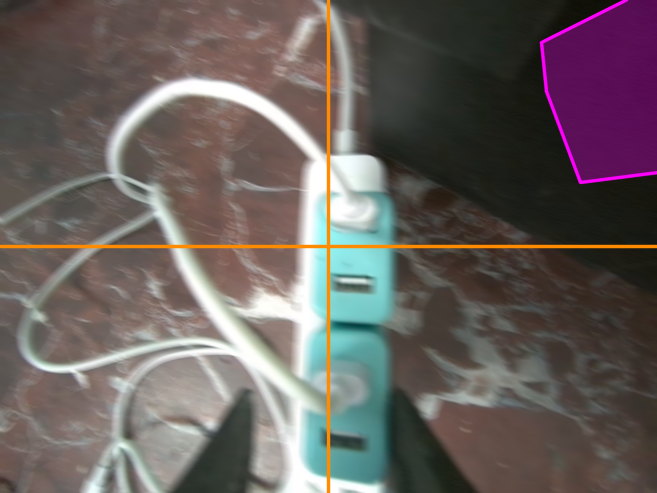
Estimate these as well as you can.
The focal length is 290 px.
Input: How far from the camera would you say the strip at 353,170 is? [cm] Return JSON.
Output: {"value_cm": 14.4}
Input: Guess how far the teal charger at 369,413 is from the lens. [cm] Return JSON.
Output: {"value_cm": 8.7}
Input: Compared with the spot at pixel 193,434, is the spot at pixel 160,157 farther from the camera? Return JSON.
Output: {"value": true}
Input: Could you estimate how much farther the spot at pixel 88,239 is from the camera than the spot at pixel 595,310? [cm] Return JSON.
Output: {"value_cm": 3.7}
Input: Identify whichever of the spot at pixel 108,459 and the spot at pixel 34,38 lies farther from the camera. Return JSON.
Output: {"value": "spot at pixel 34,38"}
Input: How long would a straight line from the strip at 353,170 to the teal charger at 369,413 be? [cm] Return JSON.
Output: {"value_cm": 9.9}
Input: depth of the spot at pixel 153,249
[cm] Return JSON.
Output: {"value_cm": 18.0}
